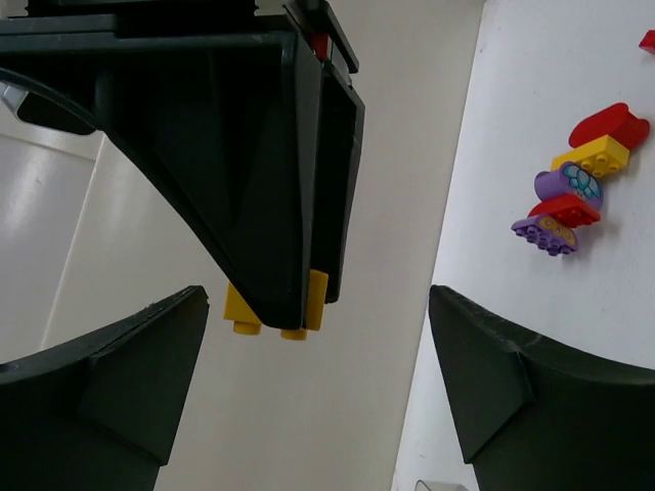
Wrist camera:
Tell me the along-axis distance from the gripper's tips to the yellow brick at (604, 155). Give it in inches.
9.1 in
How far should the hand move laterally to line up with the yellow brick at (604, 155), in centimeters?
27.3 cm to the right
